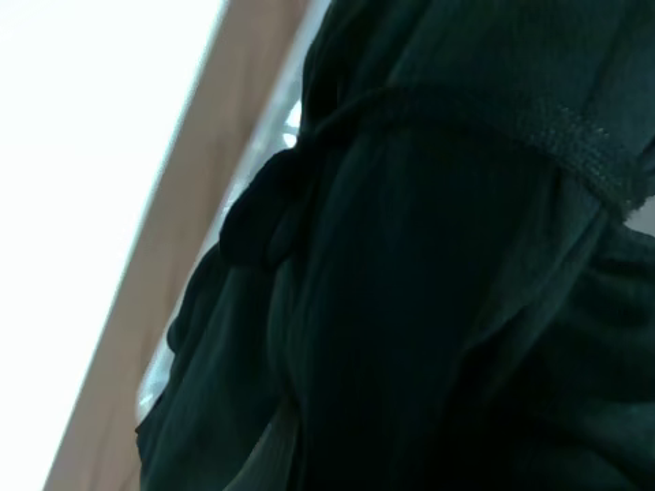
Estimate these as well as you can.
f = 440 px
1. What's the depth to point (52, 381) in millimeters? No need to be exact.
approx. 494 mm
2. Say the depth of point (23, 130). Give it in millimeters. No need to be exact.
approx. 374 mm
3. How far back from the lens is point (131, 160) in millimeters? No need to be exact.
approx. 462 mm
